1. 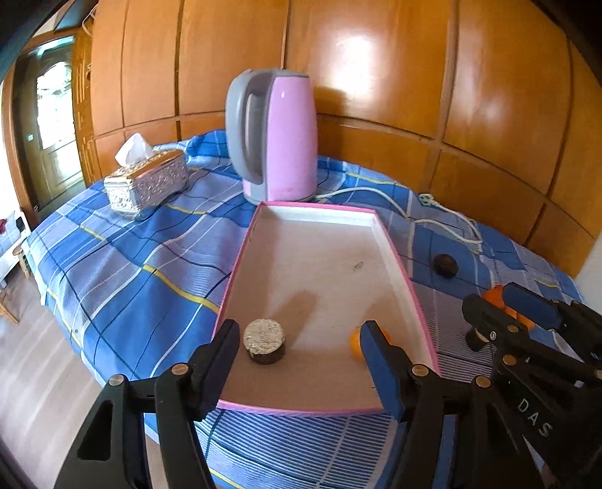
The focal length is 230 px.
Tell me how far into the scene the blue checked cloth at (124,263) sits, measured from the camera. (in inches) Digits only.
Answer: 11.0
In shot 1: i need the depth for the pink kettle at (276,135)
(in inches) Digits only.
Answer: 12.7
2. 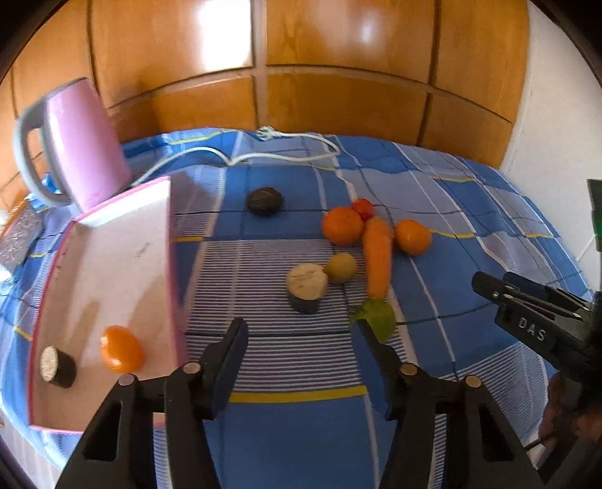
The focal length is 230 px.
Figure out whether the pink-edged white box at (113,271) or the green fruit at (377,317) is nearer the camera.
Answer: green fruit
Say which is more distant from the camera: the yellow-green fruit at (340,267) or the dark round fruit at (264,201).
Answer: dark round fruit
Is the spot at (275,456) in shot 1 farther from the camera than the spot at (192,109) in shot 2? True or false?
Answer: False
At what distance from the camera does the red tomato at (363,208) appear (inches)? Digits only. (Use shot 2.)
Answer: 9.8
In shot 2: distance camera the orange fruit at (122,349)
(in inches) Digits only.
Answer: 4.6
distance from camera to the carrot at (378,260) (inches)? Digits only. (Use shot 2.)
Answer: 7.7
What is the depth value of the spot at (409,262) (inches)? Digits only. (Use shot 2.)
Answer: 8.6
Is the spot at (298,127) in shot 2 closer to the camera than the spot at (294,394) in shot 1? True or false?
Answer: False
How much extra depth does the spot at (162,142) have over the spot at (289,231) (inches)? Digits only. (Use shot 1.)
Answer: 12.3
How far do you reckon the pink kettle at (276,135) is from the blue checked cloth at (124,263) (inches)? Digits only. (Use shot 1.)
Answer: 12.2
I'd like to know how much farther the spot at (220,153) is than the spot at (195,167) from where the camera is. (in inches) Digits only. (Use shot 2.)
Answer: 2.8
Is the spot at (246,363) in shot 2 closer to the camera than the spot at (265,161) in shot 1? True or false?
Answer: True
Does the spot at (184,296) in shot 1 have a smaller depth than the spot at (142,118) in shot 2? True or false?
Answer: True
